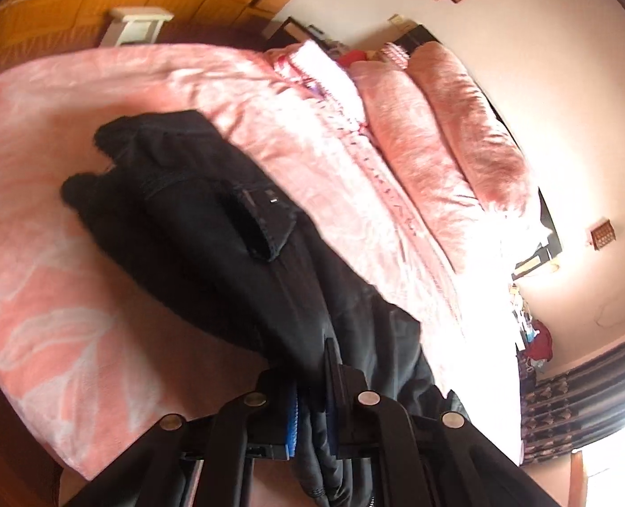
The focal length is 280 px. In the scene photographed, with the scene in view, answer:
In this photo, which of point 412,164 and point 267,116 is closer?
point 267,116

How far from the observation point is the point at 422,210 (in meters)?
0.665

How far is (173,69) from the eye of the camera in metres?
0.302

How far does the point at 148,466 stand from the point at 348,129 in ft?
2.201

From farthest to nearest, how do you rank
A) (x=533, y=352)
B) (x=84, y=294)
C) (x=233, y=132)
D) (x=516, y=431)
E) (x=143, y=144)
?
1. (x=533, y=352)
2. (x=516, y=431)
3. (x=233, y=132)
4. (x=143, y=144)
5. (x=84, y=294)

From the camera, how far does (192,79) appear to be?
1.032 ft

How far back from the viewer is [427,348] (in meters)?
0.396

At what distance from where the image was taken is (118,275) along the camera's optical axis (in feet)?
0.508

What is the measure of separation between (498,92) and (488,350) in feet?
5.547

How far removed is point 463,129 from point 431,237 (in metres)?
0.311

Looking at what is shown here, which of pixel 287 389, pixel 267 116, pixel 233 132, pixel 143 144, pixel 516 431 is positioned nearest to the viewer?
pixel 287 389

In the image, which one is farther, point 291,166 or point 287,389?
point 291,166

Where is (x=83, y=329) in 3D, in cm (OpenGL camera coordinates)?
(-14.5, -4.4, -12.3)

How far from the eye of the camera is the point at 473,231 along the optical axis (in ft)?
2.102

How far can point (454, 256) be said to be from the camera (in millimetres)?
674

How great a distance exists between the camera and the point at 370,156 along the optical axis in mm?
609

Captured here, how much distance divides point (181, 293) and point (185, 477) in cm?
13.4

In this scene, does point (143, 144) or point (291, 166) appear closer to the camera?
point (143, 144)

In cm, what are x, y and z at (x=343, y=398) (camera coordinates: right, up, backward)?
(1.0, -4.4, -7.5)

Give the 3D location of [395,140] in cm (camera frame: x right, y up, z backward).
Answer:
(21.1, 29.0, -63.4)

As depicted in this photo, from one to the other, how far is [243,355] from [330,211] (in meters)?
0.235

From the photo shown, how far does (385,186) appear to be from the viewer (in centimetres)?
58.4

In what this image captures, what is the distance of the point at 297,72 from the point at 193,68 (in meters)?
0.322
